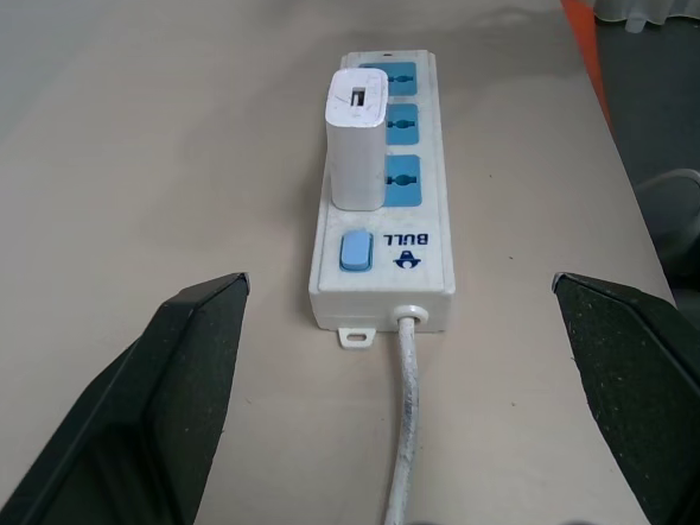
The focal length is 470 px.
[request] Point (517, 133) and point (622, 385): which one is nearer to the camera?
A: point (517, 133)
B: point (622, 385)
[reply] B
[request] For this image, determine the depth of point (169, 479).
A: 9.3 cm
B: 6.4 cm
C: 13.5 cm
D: 4.5 cm
[reply] B
[request] Depth reading at point (290, 388)?
A: 19.5 cm
B: 34.4 cm
[reply] A
